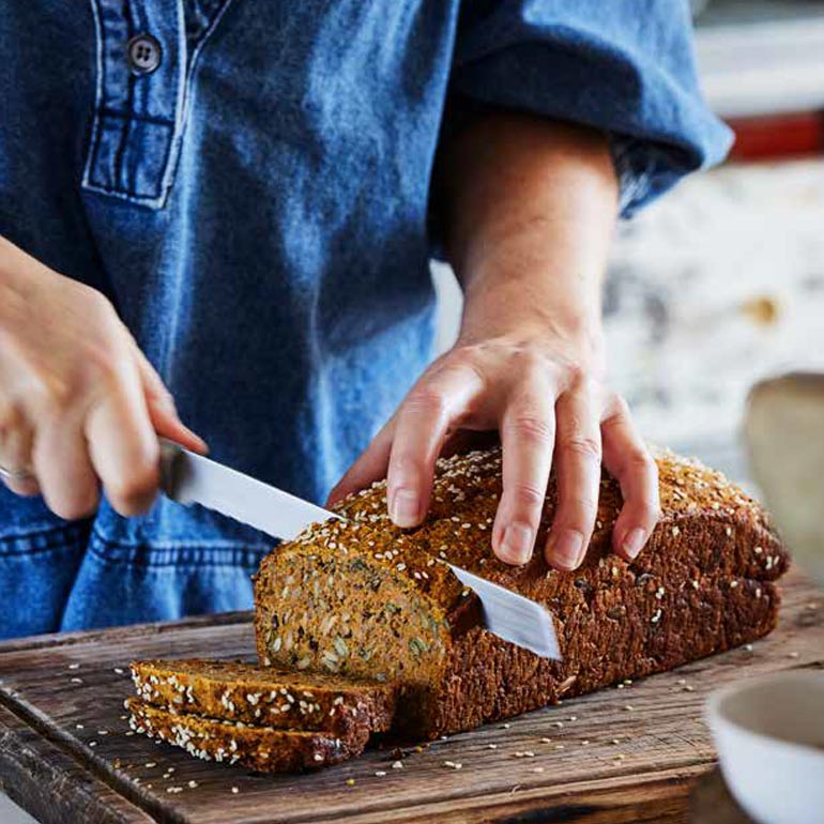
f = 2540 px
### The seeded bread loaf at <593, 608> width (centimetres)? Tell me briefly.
Probably around 10.9 cm.

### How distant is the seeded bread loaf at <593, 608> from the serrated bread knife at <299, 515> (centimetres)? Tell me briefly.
Just about 13.5 cm.

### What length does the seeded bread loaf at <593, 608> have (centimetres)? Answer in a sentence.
It comes to about 22.2 cm.

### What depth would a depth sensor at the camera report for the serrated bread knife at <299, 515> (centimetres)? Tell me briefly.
Somewhere near 103.2 cm.

